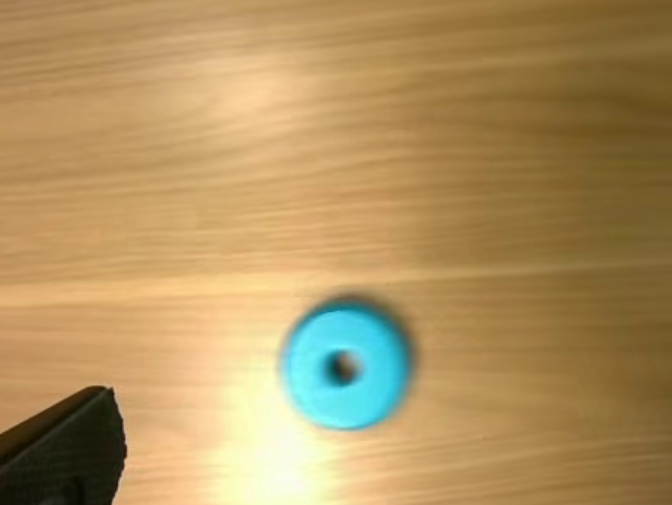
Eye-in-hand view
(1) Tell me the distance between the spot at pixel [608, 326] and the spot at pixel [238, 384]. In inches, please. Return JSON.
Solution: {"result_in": 7}
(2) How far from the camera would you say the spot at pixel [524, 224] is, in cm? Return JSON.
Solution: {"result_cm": 29}
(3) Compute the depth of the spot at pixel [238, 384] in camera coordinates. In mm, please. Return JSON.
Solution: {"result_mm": 308}
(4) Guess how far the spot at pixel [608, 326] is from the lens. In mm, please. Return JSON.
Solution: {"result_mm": 283}
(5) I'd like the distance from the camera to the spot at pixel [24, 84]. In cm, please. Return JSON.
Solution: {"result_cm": 32}
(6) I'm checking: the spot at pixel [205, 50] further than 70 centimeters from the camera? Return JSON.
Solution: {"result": false}
